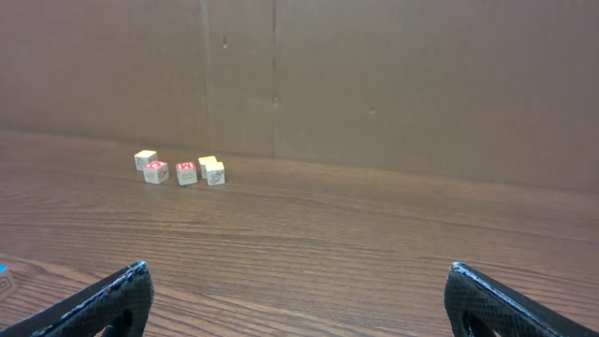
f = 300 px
In the real world, how wide is the small pale wooden cube at (154, 168)?
Edge to edge, the small pale wooden cube at (154, 168) spans 0.040m.
